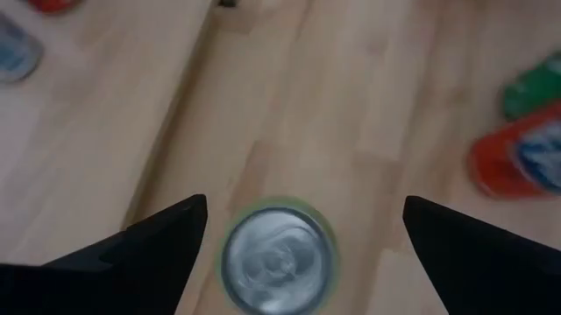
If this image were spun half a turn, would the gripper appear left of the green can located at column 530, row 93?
No.
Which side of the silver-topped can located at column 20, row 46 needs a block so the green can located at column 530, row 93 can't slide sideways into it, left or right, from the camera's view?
Right.
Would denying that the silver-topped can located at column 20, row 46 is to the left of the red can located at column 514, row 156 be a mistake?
Yes.
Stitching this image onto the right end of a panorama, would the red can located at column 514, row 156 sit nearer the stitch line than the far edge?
No.
